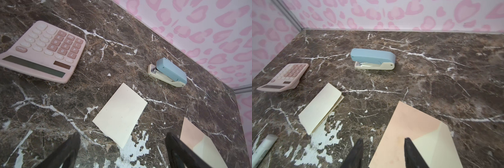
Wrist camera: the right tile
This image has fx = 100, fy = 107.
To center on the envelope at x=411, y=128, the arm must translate right.
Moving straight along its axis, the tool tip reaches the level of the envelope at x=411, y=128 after 4.3 inches.
